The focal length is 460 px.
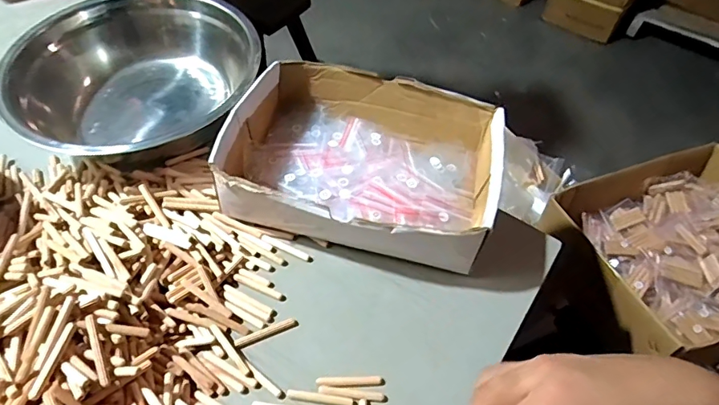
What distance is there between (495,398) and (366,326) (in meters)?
0.125

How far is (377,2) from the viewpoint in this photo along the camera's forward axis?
6.673 feet

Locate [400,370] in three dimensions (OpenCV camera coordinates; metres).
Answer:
(0.033, 0.132, 0.365)

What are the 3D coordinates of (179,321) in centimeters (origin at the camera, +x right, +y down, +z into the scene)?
(-14.5, 9.5, 36.9)

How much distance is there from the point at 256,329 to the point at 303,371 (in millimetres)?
53

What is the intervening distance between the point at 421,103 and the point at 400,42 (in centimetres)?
170.4

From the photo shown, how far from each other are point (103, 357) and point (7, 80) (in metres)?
0.293

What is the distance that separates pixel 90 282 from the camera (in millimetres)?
346

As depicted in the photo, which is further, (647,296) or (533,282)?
(647,296)

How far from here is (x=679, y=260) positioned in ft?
2.104

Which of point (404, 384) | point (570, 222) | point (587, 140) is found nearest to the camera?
point (404, 384)

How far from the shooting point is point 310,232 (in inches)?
16.98

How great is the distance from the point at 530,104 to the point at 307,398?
5.219 ft

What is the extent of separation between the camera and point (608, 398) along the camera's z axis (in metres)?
0.262

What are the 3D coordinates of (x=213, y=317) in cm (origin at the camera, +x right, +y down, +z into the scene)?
(-12.0, 9.3, 37.6)

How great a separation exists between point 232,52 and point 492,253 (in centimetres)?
35.5

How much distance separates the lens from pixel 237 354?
1.178 feet

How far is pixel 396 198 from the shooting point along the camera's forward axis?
43.6 centimetres

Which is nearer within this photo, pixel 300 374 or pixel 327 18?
pixel 300 374

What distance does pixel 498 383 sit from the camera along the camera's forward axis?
29.7cm

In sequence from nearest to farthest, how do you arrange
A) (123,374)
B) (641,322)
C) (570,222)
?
(123,374)
(641,322)
(570,222)

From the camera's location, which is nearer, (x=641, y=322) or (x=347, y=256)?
(x=347, y=256)

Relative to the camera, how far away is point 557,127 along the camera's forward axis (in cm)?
168.4
